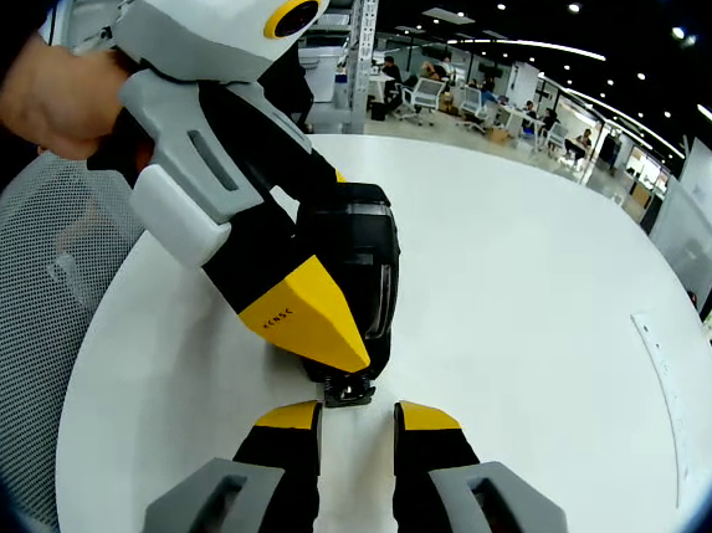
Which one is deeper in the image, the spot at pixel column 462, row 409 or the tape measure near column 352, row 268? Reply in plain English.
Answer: That would be the spot at pixel column 462, row 409.
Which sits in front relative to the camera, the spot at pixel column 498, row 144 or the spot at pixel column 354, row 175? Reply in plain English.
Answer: The spot at pixel column 354, row 175 is closer to the camera.
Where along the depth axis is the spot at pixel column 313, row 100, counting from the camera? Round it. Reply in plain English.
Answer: About 0.83 metres from the camera.
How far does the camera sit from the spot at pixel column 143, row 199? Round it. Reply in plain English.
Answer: That's 0.06 metres.
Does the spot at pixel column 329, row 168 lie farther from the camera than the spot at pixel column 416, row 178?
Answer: No
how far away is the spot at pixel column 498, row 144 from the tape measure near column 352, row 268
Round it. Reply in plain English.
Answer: Best guess: 4.32 metres.
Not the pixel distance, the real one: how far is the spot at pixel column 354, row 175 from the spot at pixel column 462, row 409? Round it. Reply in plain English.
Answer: Around 0.29 metres, point to point.
